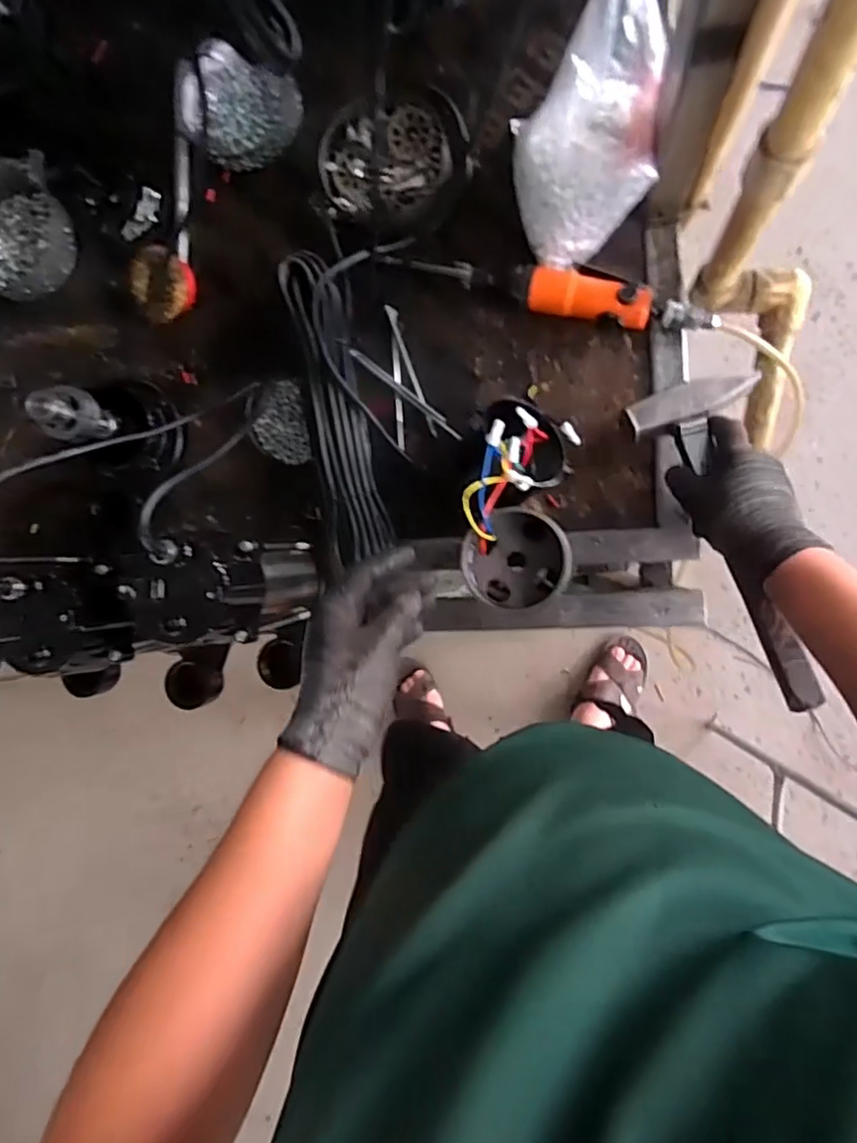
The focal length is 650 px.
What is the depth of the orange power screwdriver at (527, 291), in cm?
65.0
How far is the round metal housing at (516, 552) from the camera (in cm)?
55.3
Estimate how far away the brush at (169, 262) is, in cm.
72.6
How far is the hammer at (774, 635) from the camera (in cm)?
57.5
